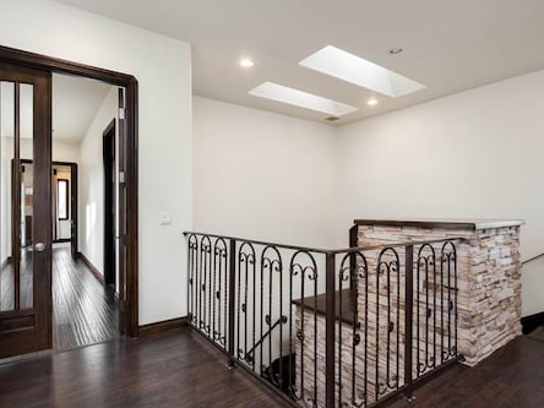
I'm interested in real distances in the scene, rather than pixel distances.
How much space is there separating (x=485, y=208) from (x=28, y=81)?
5.55 meters

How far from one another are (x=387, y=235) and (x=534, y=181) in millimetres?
2570

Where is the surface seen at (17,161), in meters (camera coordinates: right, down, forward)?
(-2.08, -0.35, 2.61)

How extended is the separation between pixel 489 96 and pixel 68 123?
726 centimetres

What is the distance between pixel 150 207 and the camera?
125 inches

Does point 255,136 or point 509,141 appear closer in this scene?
point 509,141

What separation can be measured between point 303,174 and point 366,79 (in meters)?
2.20

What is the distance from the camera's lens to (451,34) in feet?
10.9

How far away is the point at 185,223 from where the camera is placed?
11.2 feet

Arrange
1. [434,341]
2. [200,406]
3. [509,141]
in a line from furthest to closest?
1. [509,141]
2. [434,341]
3. [200,406]

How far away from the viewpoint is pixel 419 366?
2.47 meters

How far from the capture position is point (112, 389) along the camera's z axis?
2182mm

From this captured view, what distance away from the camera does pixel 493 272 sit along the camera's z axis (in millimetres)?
2953

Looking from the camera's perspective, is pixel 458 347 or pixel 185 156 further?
pixel 185 156

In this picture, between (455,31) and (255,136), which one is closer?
(455,31)

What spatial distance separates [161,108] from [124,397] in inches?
99.9

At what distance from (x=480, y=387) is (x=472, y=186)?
326 centimetres

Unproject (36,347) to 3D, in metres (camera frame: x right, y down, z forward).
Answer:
(-1.99, 1.21, 2.66)

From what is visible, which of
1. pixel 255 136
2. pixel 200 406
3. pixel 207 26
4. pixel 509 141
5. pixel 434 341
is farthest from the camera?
pixel 255 136

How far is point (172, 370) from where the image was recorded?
2.43m

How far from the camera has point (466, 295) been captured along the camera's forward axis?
8.87 ft

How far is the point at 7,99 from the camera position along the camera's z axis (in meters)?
2.58

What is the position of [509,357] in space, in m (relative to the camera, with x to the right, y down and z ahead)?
(2.08, 1.35, 2.82)
